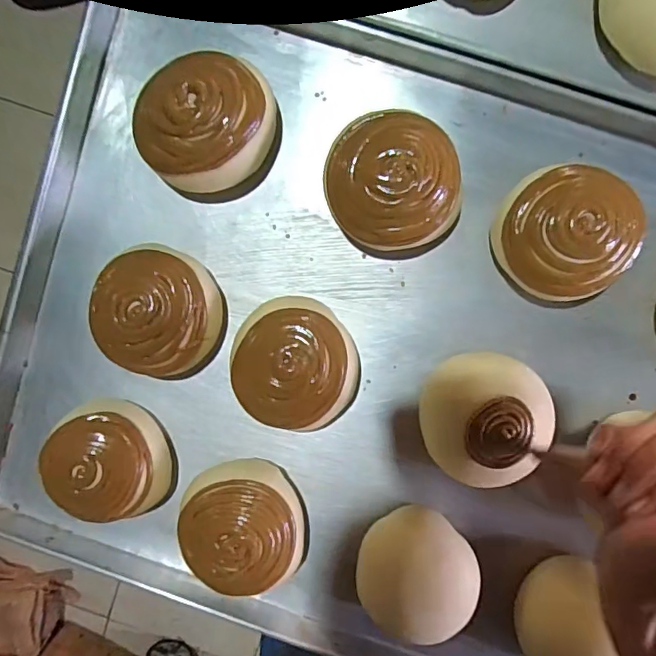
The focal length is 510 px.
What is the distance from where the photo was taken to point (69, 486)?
1.209 ft

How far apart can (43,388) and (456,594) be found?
0.368 metres

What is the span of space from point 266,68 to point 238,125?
0.071 metres

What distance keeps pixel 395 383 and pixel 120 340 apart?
0.207 m

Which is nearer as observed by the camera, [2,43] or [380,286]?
[380,286]

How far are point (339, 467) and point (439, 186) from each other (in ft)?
0.753

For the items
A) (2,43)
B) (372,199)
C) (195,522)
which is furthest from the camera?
(2,43)

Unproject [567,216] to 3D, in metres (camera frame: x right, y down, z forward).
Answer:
(0.153, -0.071, 0.328)

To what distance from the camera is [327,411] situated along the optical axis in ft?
1.201

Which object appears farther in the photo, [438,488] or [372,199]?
[438,488]

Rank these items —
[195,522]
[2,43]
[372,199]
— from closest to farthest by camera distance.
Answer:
1. [372,199]
2. [195,522]
3. [2,43]

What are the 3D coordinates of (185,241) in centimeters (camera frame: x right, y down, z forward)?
(-11.3, -6.9, 40.6)

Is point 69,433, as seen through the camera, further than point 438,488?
No

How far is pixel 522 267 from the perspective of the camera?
35.0 centimetres

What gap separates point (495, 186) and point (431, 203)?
7.5 centimetres

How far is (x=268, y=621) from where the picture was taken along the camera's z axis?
41.8 centimetres

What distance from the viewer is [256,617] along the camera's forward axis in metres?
0.417

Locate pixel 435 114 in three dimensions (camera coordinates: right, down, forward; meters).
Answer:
(0.079, -0.156, 0.375)

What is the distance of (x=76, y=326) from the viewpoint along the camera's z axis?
1.371ft

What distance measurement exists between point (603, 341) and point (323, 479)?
0.245 metres

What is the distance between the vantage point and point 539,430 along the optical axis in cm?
35.2

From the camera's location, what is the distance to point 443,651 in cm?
40.3

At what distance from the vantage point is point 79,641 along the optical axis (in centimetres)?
125.5
